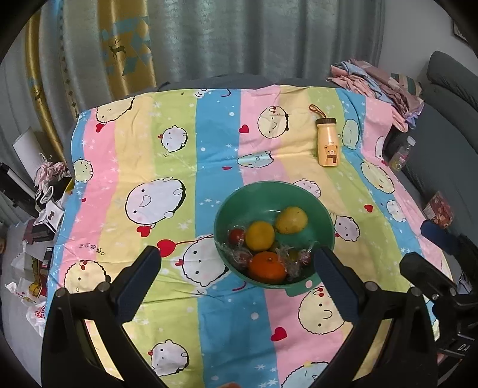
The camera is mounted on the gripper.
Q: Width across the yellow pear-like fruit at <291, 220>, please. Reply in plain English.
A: Around 6.4 cm across.
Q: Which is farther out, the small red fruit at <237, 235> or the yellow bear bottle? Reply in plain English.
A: the yellow bear bottle
